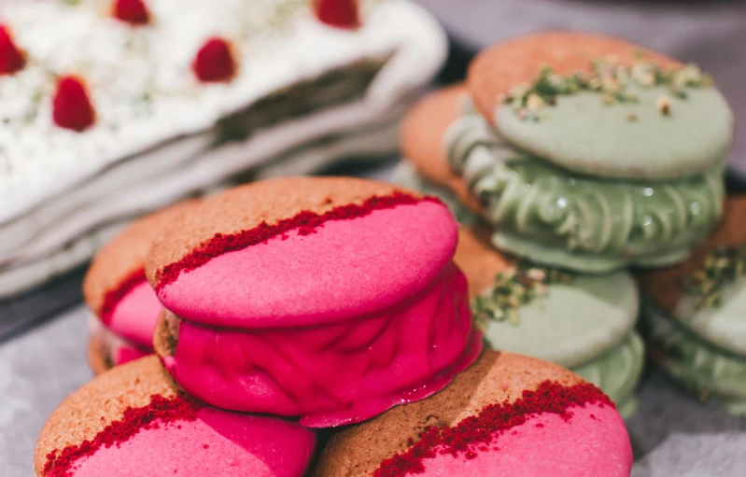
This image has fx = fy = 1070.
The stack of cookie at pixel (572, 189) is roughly 8.7 centimetres across.
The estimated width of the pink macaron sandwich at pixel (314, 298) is 7.0 centimetres.
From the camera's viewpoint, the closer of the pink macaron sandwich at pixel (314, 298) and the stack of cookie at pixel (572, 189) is the pink macaron sandwich.
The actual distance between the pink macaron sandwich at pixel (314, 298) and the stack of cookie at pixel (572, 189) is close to 8.7 centimetres.
